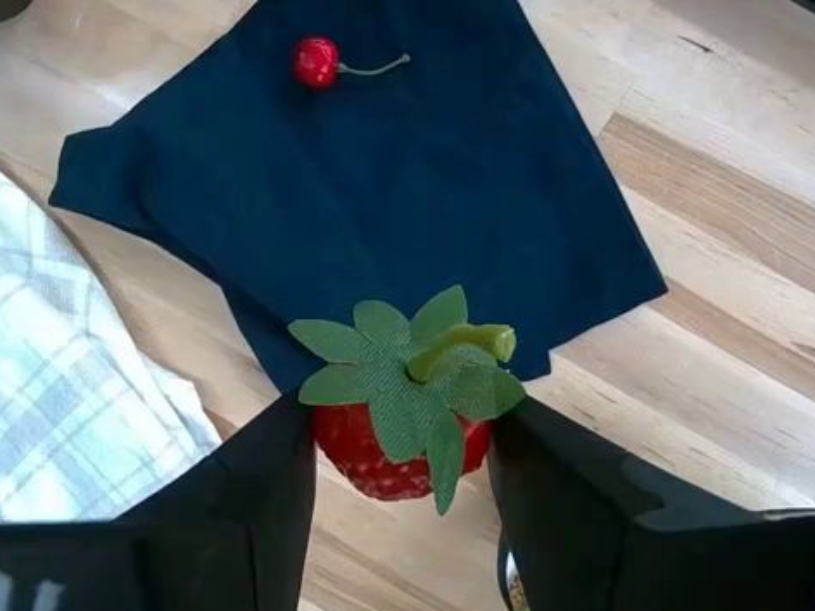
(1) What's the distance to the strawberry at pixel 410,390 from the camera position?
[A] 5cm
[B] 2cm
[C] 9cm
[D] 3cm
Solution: [C] 9cm
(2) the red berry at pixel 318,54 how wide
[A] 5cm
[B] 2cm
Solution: [B] 2cm
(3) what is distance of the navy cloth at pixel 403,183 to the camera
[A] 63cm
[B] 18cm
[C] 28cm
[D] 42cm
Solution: [C] 28cm
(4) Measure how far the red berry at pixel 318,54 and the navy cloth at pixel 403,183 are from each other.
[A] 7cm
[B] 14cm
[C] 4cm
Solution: [A] 7cm
